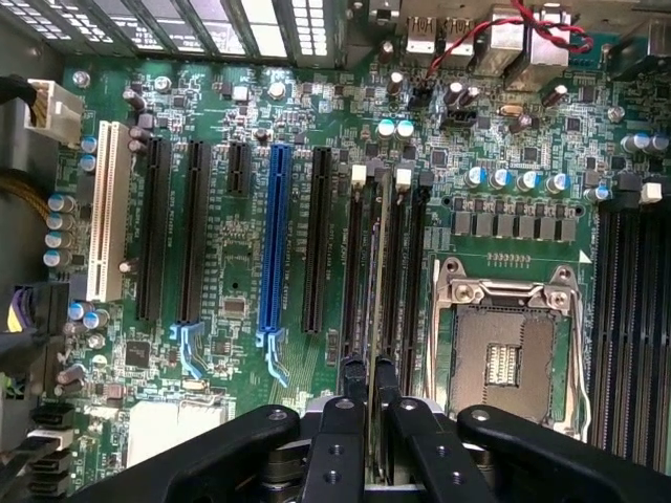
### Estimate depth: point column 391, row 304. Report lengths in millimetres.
Maybe 201 millimetres.

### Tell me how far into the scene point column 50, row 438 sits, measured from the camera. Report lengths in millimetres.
Close to 196 millimetres.

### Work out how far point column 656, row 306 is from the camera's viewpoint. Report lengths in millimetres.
Somewhere near 201 millimetres.

